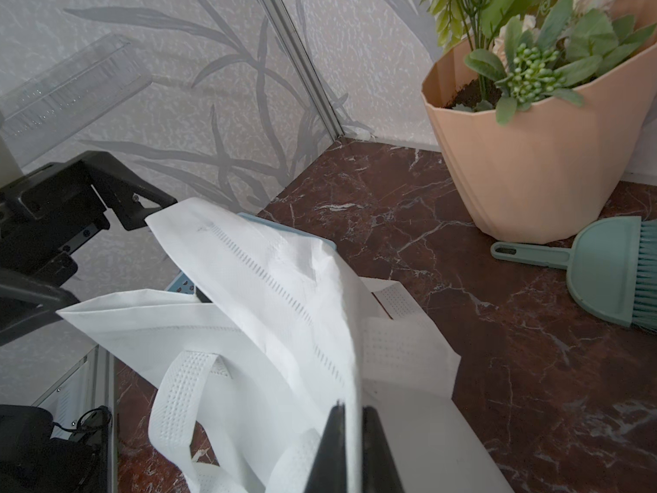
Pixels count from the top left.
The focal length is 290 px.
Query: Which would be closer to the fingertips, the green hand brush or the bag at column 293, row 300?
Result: The bag.
